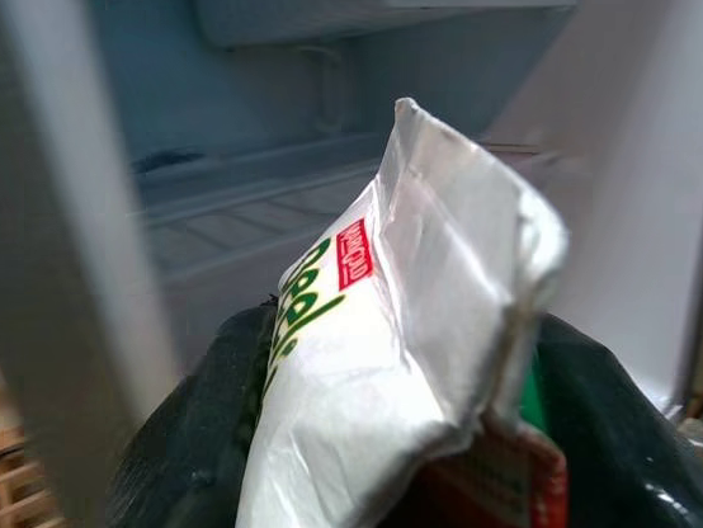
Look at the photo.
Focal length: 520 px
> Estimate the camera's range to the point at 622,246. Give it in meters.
0.395
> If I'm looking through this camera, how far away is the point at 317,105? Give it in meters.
0.542
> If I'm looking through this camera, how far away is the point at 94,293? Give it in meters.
0.097
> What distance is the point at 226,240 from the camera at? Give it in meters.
0.302
